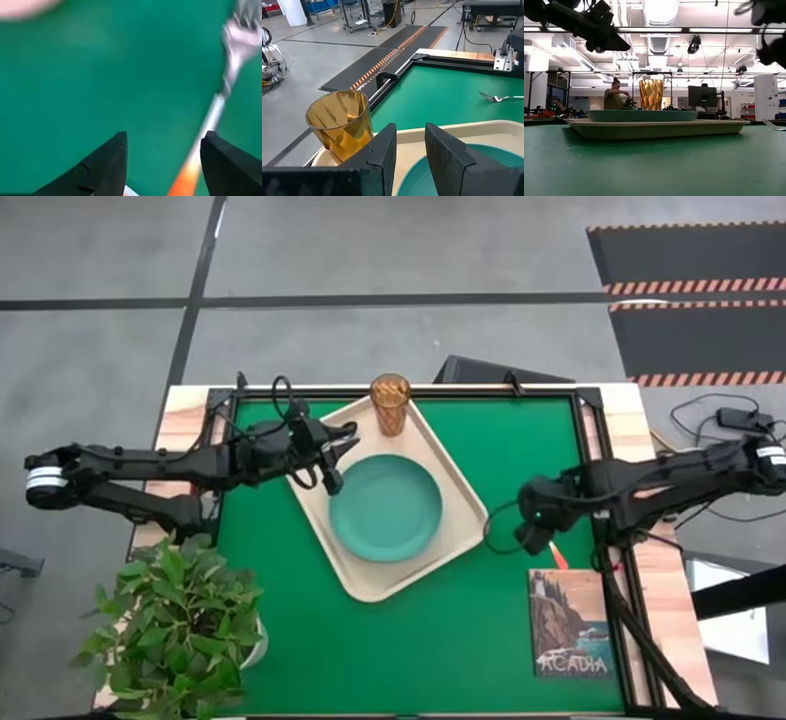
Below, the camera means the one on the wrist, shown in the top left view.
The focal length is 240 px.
the red-handled fork at x=228, y=84 left/right of gripper	right
claw alignment to the handle at x=180, y=188	1.6 centimetres to the right, 7.0 centimetres down
EE-frame vertical error the red-handled fork at x=228, y=84	1.2 centimetres up
axial distance tip to the handle at x=180, y=188	5.3 centimetres
